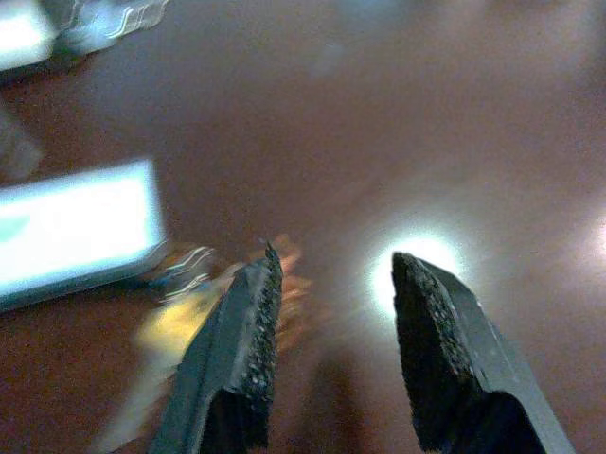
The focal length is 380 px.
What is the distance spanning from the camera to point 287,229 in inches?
6.35

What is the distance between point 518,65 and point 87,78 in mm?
260

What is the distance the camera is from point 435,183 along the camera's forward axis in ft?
0.599

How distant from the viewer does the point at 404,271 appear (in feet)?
0.330

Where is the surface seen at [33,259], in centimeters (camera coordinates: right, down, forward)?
(-10.1, 1.2, 14.3)

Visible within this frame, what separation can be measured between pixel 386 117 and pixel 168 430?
0.607 ft

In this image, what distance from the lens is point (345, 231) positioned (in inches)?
6.43

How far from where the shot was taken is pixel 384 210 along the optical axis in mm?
172

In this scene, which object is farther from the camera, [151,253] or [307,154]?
[307,154]

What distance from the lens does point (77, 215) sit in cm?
15.5

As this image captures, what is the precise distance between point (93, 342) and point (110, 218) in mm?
50

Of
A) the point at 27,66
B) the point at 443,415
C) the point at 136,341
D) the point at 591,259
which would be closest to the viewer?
the point at 443,415

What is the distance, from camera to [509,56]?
0.253 m

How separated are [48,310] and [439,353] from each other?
5.16 inches

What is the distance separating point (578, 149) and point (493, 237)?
0.088 m

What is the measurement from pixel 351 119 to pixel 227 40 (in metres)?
0.099

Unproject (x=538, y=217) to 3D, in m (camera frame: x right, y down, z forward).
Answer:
(0.107, -0.004, 0.176)

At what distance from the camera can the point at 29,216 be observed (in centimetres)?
15.4

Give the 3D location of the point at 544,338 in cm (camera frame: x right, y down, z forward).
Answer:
(8.9, 4.1, 14.2)

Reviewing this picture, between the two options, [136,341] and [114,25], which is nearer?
[136,341]

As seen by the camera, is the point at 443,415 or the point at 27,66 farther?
the point at 27,66

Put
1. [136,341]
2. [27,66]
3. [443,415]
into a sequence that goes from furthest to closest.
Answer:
[27,66], [136,341], [443,415]

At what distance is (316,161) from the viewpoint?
18.5 centimetres
